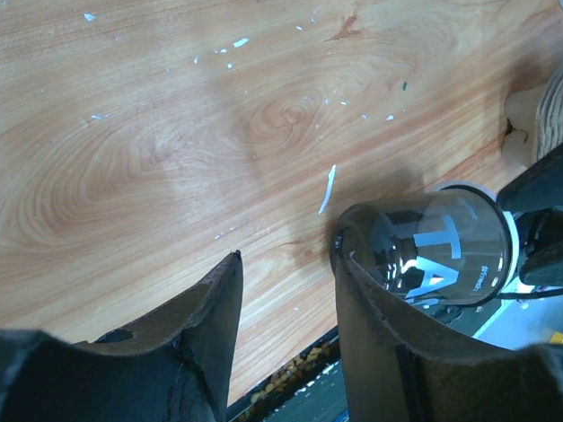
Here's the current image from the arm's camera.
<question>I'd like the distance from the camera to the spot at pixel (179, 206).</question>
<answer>roughly 204 mm</answer>
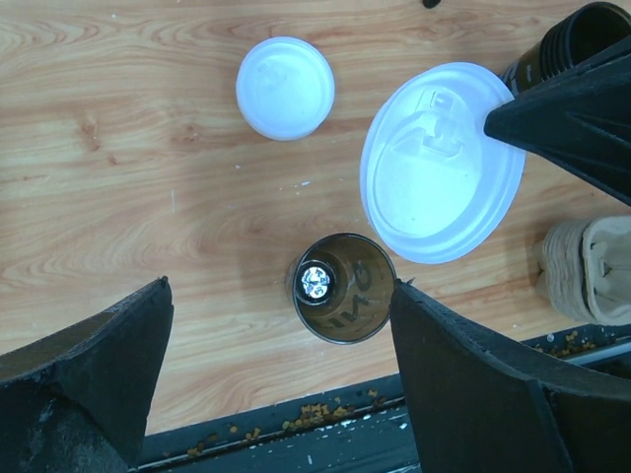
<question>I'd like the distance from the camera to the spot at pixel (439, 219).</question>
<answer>roughly 222 mm</answer>
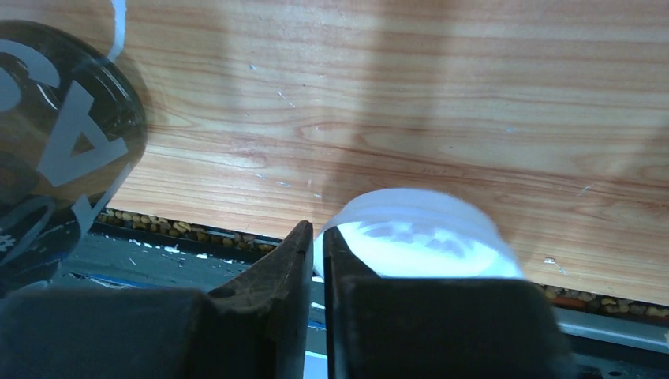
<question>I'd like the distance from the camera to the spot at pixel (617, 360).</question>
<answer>roughly 188 mm</answer>
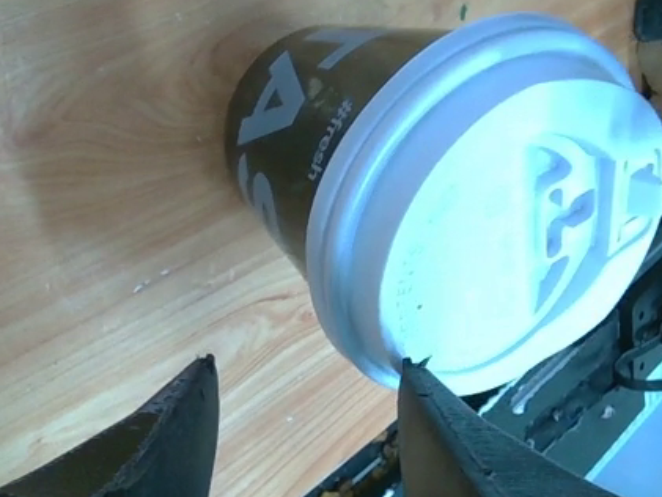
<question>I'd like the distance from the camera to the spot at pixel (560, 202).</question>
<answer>roughly 155 mm</answer>
